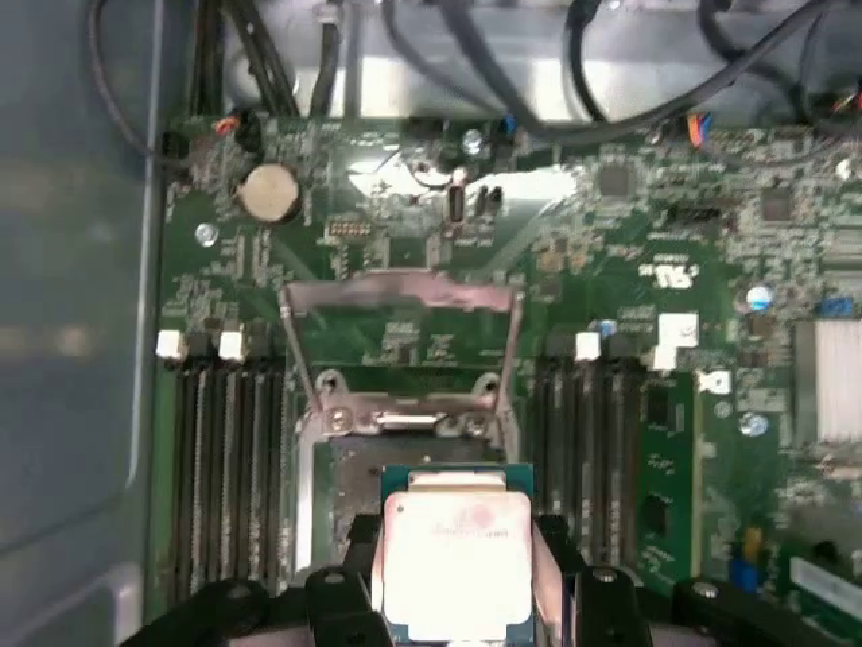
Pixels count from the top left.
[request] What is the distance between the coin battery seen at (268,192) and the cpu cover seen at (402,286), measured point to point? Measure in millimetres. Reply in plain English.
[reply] The cpu cover seen at (402,286) lies at a distance from the coin battery seen at (268,192) of about 57 millimetres.
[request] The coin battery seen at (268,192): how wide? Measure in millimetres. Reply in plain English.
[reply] A grasp on the coin battery seen at (268,192) requires a jaw opening of about 22 millimetres.
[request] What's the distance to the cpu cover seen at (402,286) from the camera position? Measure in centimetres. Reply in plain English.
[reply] In camera coordinates, the cpu cover seen at (402,286) has a depth of 18.8 centimetres.
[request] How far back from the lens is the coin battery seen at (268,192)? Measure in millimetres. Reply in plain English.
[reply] In this image, the depth of the coin battery seen at (268,192) is roughly 186 millimetres.
